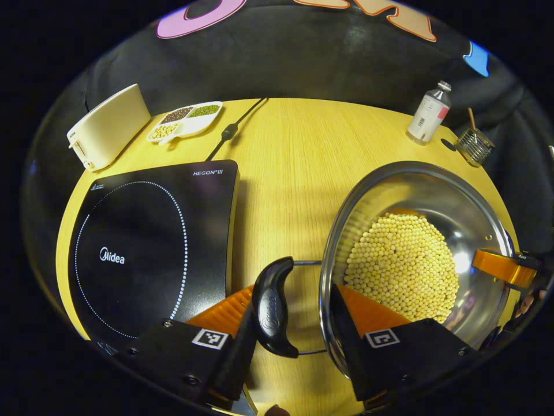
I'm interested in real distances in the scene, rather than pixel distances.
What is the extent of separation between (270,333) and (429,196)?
0.698ft

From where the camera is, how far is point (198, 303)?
11.8cm

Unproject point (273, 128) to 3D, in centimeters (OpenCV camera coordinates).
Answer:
(-1.0, -16.2, 30.6)

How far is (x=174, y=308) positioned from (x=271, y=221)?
5.69 inches

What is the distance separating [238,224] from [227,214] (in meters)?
0.049

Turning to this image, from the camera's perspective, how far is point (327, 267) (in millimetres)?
105

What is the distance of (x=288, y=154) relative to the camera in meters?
0.266

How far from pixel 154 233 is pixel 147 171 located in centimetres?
10.4

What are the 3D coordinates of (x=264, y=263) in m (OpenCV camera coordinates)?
(-0.013, 0.063, 0.179)

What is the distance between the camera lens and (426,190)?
15.1cm

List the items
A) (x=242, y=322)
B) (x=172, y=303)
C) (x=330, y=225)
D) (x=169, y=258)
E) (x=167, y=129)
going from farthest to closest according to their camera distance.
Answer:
(x=167, y=129)
(x=330, y=225)
(x=169, y=258)
(x=172, y=303)
(x=242, y=322)

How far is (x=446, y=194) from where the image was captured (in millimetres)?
142

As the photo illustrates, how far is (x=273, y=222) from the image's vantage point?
205 mm

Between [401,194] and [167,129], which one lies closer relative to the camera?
[401,194]

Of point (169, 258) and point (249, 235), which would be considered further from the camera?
point (249, 235)

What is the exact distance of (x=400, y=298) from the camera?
0.441 ft

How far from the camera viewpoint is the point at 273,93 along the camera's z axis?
1.296ft

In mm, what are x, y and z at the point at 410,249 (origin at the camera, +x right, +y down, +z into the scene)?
(142, 51, 157)

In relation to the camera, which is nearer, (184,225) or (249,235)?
(184,225)

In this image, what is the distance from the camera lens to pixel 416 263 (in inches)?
5.85

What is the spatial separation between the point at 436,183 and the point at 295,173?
17.8cm

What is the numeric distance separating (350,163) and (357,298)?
0.219 metres

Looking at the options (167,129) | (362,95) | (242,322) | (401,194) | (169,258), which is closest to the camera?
(242,322)
